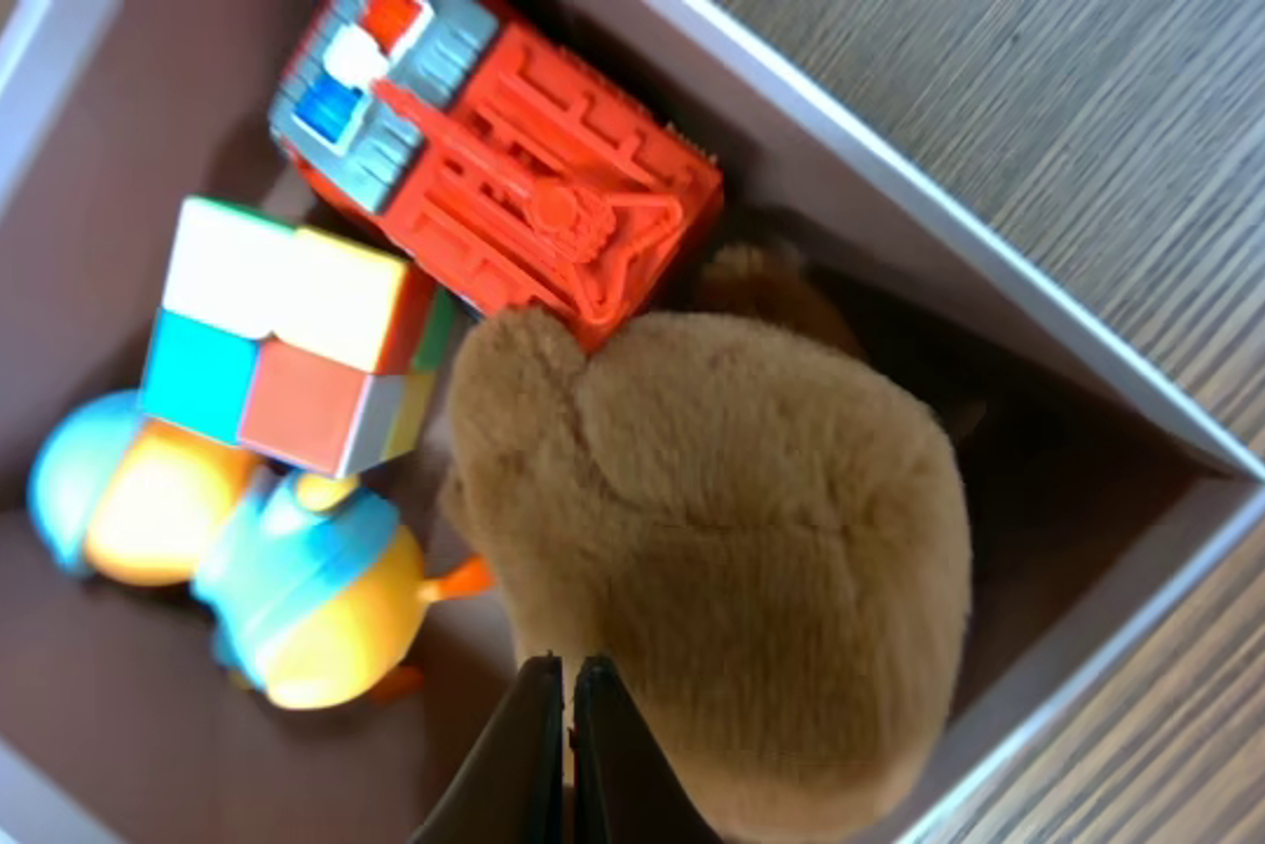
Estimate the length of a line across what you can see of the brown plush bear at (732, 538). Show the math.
Real size ≈ 9.5 cm
Endpoints: (508, 314), (934, 740)
Size in the image = √((934 - 508)² + (740 - 314)²) = 602 px
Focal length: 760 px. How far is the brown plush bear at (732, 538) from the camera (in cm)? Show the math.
Depth = focal length × real size / size in the image = 760 × 9.5 / 602 = 12.0 cm
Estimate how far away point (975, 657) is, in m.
0.132
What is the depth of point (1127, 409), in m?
0.119
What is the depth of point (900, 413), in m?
0.120
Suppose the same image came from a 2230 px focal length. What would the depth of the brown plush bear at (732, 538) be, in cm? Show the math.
Depth = focal length × real size / size in the image = 2230 × 9.5 / 602 = 35.2 cm
